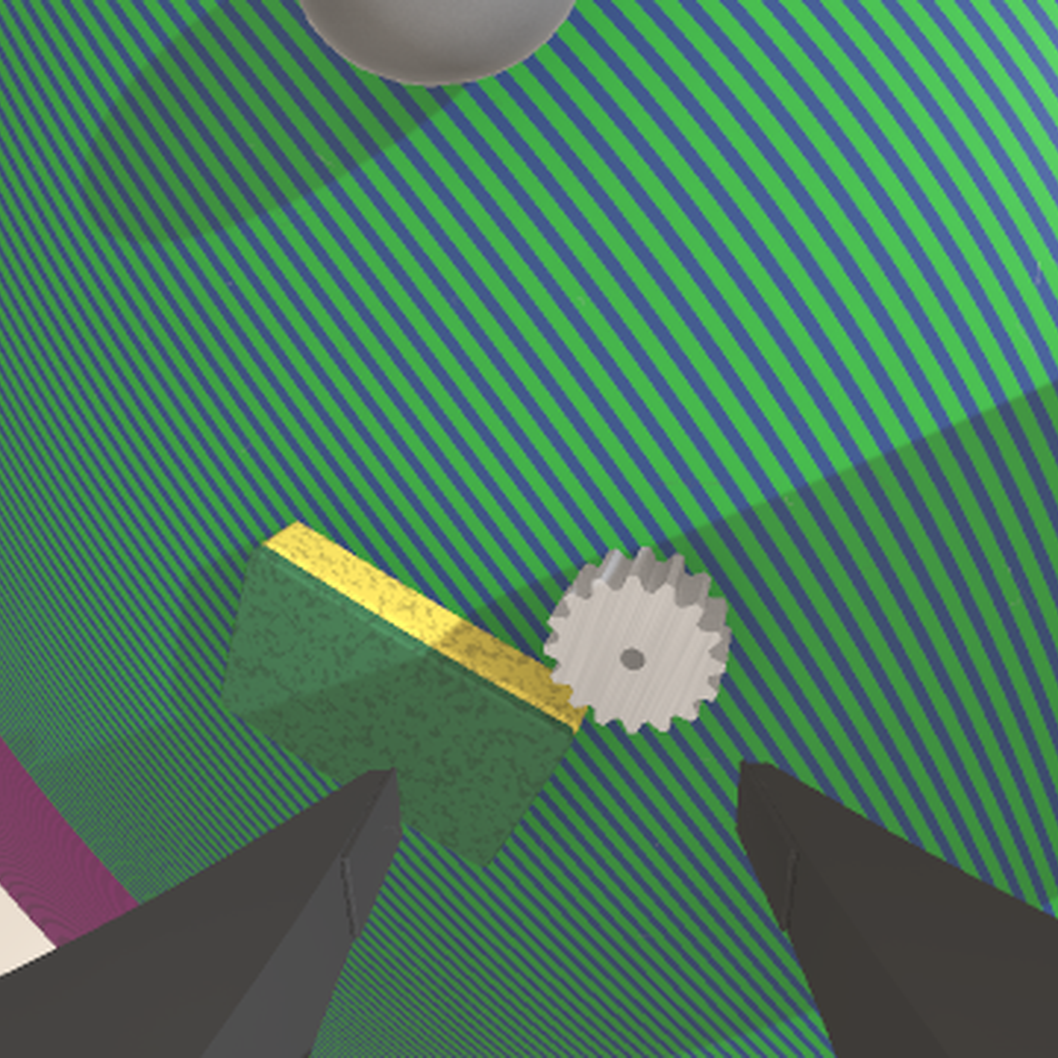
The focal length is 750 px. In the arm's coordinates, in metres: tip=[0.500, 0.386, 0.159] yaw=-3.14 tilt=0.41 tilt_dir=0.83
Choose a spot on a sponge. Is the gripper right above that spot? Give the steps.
Sponge: at (395, 692)
Going straight down, the gripper lands at: (678, 523)
Offset right in the picture: about -0.079 m
Offset up in the picture: about -0.052 m
Picture right, in the arm's axes = (cos(yaw), sin(yaw)) = (cos(-3.14), sin(-3.14)) = (-1.000, -0.002)
Picture up, in the arm's axes = (-sin(yaw), cos(yaw)) = (0.002, -1.000)
Move = offset right * picture right + offset up * picture up = -0.079 * (-1.000, -0.002) + (-0.052) * (0.002, -1.000) = (0.079, 0.052) m
New position = tip + move = (0.500, 0.386) + (0.079, 0.052) = (0.579, 0.438) m
Distance to move = sqrt(0.079^2 + 0.052^2) = 0.095 m
Lined up (within 0.02 m)? 0.095 >= 0.02, so no
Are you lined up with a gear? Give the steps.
Gear: at (639, 624)
Going straight down, the gripper lands at: (678, 523)
Offset right in the picture: about -0.007 m
Offset up in the picture: about -0.022 m
Picture right, in the arm's axes = (cos(yaw), sin(yaw)) = (cos(-3.14), sin(-3.14)) = (-1.000, -0.002)
Picture up, in the arm's axes = (-sin(yaw), cos(yaw)) = (0.002, -1.000)
Move = offset right * picture right + offset up * picture up = -0.007 * (-1.000, -0.002) + (-0.022) * (0.002, -1.000) = (0.007, 0.022) m
New position = tip + move = (0.500, 0.386) + (0.007, 0.022) = (0.507, 0.408) m
Distance to move = sqrt(0.007^2 + 0.022^2) = 0.023 m
Lined up (within 0.02 m)? 0.023 >= 0.02, so no
